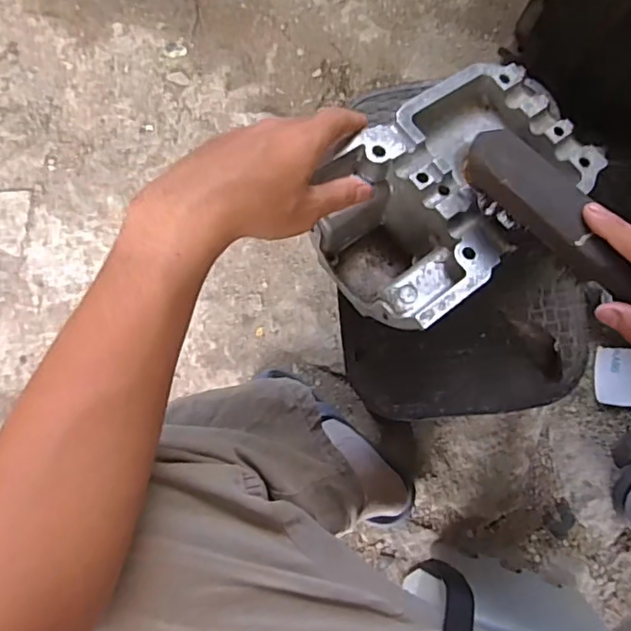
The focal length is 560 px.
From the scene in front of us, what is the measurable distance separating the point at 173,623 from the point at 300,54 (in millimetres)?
708

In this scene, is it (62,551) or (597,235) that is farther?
(597,235)

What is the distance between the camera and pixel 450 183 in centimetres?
39.6

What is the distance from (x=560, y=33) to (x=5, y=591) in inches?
27.19

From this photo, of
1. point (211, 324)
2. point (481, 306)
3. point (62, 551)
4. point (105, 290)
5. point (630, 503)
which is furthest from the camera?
point (211, 324)

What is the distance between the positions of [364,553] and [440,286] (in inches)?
17.86

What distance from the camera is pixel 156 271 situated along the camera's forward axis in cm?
27.6

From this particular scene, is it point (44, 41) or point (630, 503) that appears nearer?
point (630, 503)

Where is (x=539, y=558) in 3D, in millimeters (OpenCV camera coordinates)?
(279, 300, 671)

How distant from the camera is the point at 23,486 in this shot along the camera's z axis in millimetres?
253

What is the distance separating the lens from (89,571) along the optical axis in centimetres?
25.9

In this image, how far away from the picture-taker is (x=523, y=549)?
67.7 cm

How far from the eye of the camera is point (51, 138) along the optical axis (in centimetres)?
82.1

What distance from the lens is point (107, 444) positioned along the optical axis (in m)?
0.266

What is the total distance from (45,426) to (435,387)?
0.903 ft

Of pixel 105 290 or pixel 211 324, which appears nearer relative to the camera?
pixel 105 290

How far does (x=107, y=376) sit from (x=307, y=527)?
190 millimetres

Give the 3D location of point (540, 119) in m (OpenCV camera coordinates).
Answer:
(0.178, -0.155, 0.417)

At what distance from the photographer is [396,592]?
40.8cm

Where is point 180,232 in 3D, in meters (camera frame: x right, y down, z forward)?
(-0.064, -0.041, 0.281)

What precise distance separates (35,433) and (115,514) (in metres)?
0.050

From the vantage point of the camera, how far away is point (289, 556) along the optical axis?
36.3 cm

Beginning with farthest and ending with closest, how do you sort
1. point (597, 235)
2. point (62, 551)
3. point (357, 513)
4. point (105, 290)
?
1. point (357, 513)
2. point (597, 235)
3. point (105, 290)
4. point (62, 551)
